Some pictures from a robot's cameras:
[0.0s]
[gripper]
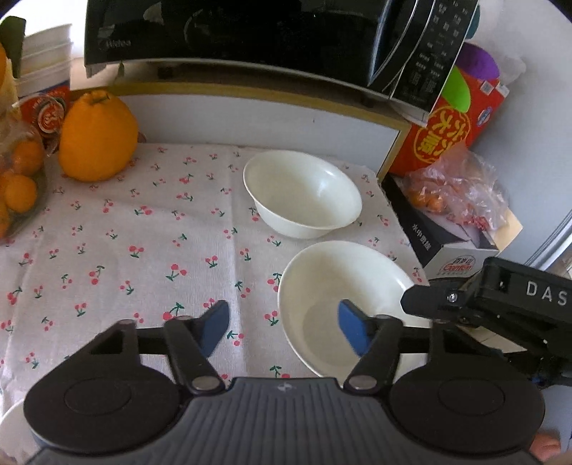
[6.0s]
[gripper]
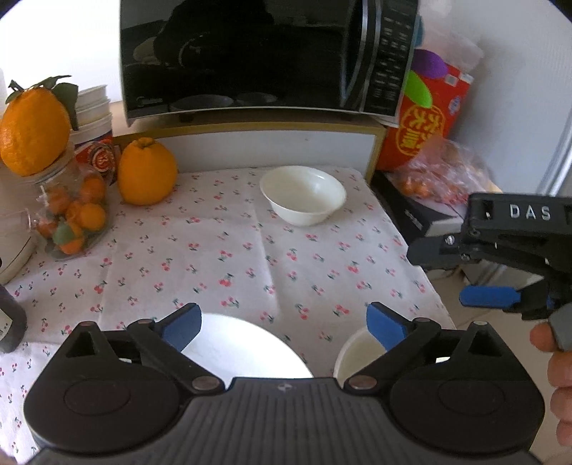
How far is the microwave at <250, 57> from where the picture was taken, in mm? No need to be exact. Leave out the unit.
301

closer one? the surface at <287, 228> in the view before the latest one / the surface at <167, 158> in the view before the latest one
surface at <287, 228> in the view before the latest one

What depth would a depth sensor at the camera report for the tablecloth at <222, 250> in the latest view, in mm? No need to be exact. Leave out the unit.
312

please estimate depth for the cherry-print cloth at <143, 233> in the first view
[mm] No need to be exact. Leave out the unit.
212

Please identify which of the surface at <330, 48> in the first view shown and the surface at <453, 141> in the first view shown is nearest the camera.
surface at <330, 48> in the first view shown

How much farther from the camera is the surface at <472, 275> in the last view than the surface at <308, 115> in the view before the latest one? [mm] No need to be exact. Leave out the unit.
345

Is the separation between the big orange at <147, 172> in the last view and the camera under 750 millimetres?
yes

